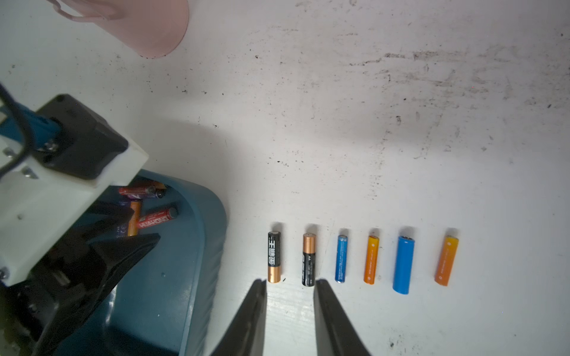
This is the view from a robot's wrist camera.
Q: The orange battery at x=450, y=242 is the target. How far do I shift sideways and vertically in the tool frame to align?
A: It's 15.4 cm right and 4.7 cm down.
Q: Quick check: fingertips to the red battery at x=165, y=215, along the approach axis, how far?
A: It's 12.4 cm.
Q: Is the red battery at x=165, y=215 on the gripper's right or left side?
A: Left, judging by the image.
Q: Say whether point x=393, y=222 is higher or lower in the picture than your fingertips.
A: In the picture, point x=393, y=222 appears higher than the fingertips.
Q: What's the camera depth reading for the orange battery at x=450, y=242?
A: Around 18.8 cm.
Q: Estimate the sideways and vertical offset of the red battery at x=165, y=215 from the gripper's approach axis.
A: Shift 14.0 cm left and 5.2 cm down.
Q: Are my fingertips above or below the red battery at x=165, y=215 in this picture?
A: The fingertips appear below the red battery at x=165, y=215 in the picture.
